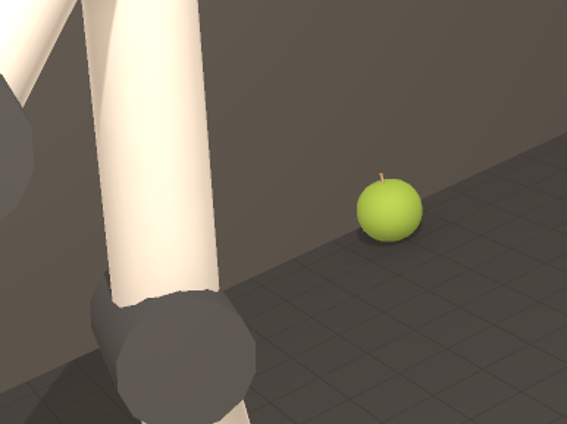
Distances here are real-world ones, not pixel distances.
[request] Determine the distance from point [520, 304] to point [72, 56].
[reply] 588 millimetres.
[request] Is point [520, 304] nearer to the point the photo was taken from than point [215, 330]?
[reply] No.
[request] I need to know: is point [166, 411] nearer the camera than point [257, 144] is?
[reply] Yes.
[request] Looking at this photo, what's the depth of point [238, 412]?
[reply] 809 millimetres.
[request] From this vantage point, how far off is point [72, 56]?
[reply] 1397 millimetres.
[request] Range to point [384, 184]?
[reply] 1227 millimetres.
